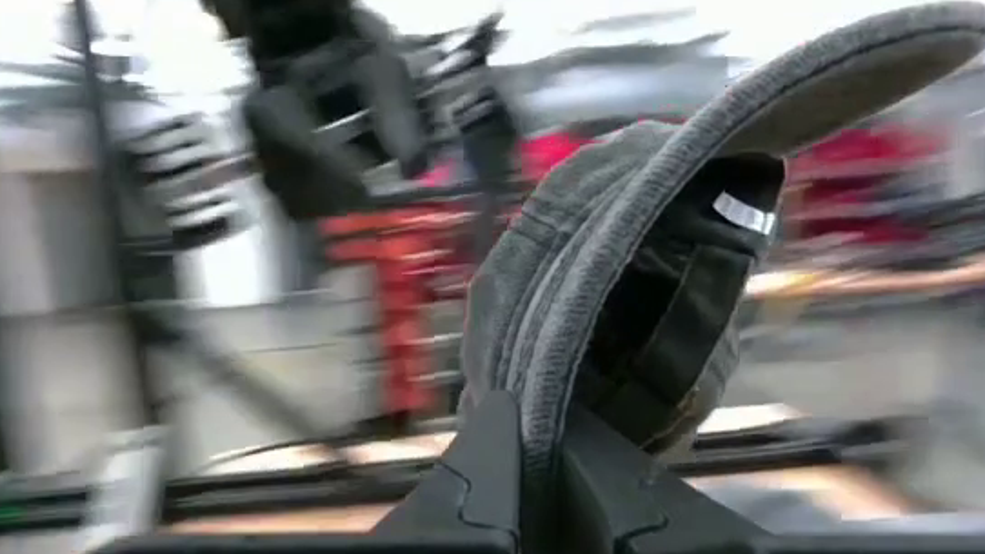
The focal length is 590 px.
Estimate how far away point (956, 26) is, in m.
0.086
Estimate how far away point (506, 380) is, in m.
0.107
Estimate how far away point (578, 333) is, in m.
0.086
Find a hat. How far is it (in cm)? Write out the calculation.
Pixel: (647, 266)
Endpoints: (558, 168), (738, 300)
Apparent size = sqrt((738 - 558)^2 + (300 - 168)^2) = 223 px
True size ≈ 4.4 cm
Distance from the camera = focal length * true size / apparent size = 590 * 4.4 / 223 = 11.6 cm
